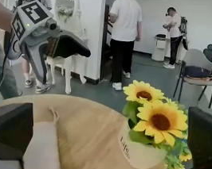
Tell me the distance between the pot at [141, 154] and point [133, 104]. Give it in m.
0.11 m.
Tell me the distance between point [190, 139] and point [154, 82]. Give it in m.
2.34 m.
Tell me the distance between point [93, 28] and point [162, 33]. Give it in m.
2.71 m.
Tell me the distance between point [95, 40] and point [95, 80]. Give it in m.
0.66 m.
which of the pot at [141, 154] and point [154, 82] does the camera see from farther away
Point [154, 82].
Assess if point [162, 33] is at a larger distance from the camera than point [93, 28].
Yep.
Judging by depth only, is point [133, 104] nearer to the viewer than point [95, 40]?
Yep.
